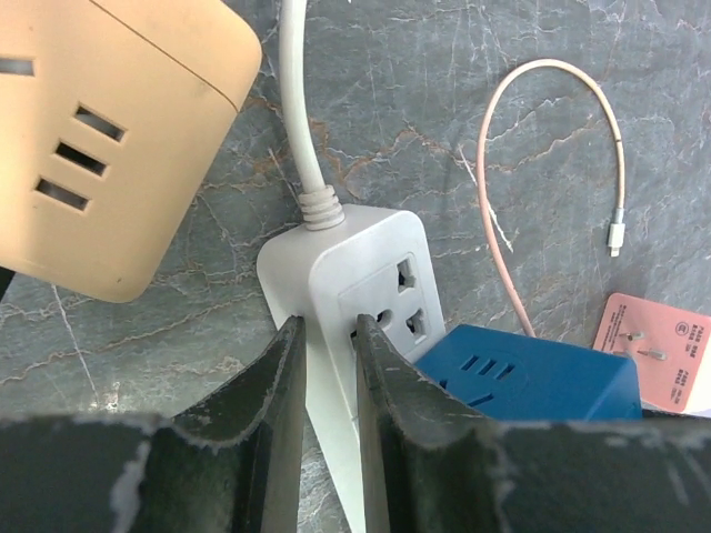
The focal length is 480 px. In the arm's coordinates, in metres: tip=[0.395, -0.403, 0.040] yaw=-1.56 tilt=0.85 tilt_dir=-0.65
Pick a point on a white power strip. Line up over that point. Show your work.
White power strip: pixel (340, 272)
Going straight down, the gripper lands at: (330, 328)
Offset right in the image ~ 0.000 m
Offset up in the image ~ 0.019 m
Image right, in the arm's axes = (cos(yaw), sin(yaw)) = (cos(-1.56), sin(-1.56)) = (0.011, -1.000)
Image up, in the arm's axes = (-sin(yaw), cos(yaw)) = (1.000, 0.011)
Move = offset right * image right + offset up * image up = 0.000 * (0.011, -1.000) + 0.019 * (1.000, 0.011) = (0.019, 0.000) m
Goal = tip + move = (0.395, -0.403) + (0.019, 0.000) = (0.414, -0.403) m
Distance to move = sqrt(0.019**2 + 0.000**2) = 0.019 m
Lined up before moving (within 0.02 m)? 0.019 < 0.02, so yes
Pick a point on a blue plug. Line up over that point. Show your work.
Blue plug: pixel (523, 378)
Going straight down, the gripper lands at: (330, 328)
Offset right in the image ~ 0.041 m
Offset up in the image ~ -0.012 m
Image right, in the arm's axes = (cos(yaw), sin(yaw)) = (cos(-1.56), sin(-1.56)) = (0.011, -1.000)
Image up, in the arm's axes = (-sin(yaw), cos(yaw)) = (1.000, 0.011)
Move = offset right * image right + offset up * image up = 0.041 * (0.011, -1.000) + (-0.012) * (1.000, 0.011) = (-0.012, -0.041) m
Goal = tip + move = (0.395, -0.403) + (-0.012, -0.041) = (0.383, -0.444) m
Distance to move = sqrt((-0.012)**2 + (-0.041)**2) = 0.043 m
Lined up before moving (within 0.02 m)? 0.043 >= 0.02, so no
